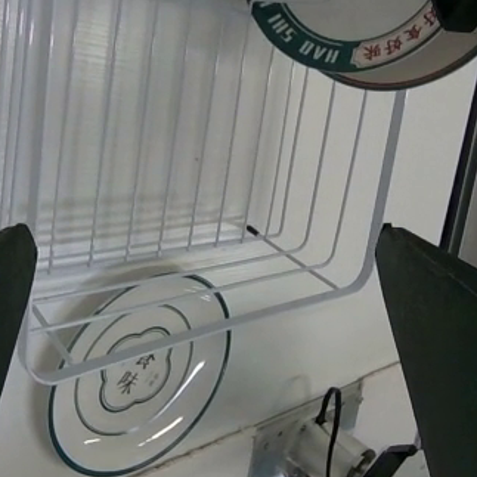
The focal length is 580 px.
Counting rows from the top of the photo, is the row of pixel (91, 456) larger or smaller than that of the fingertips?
The row number is larger for pixel (91, 456).
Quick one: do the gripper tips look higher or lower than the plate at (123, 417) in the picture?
The gripper tips are higher in the picture.
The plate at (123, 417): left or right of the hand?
Looks like left.
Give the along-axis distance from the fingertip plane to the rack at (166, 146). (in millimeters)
About 224 millimeters along the axis.
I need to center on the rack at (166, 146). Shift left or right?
The rack at (166, 146)? left.
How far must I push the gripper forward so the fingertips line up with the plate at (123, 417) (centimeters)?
Approx. 6.9 centimeters.
